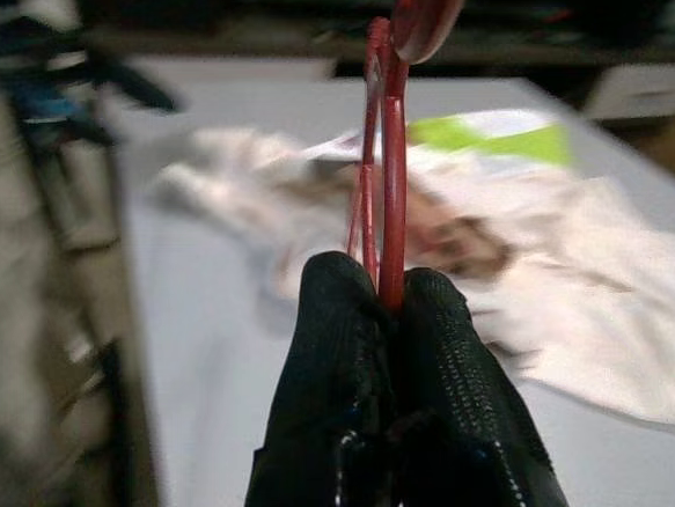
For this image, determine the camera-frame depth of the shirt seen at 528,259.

43.5 cm

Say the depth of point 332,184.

36.0 cm

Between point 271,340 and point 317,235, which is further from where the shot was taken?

point 317,235

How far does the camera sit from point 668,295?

42.9 cm

